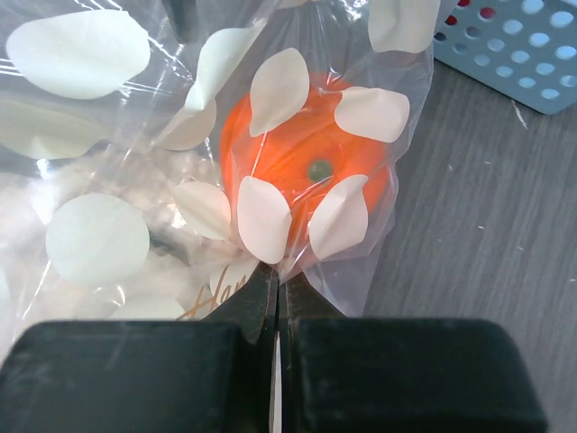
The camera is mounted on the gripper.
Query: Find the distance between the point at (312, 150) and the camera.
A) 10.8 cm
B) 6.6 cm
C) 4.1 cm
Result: A
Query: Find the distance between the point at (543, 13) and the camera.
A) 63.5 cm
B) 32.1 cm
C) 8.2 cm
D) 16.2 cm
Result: D
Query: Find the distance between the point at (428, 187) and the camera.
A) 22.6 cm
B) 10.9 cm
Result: A
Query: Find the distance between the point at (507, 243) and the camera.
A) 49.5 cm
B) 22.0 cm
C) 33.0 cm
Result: B
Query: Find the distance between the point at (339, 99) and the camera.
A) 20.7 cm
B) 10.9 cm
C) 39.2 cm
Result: B
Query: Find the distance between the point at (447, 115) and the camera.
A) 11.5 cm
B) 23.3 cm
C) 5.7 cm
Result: B
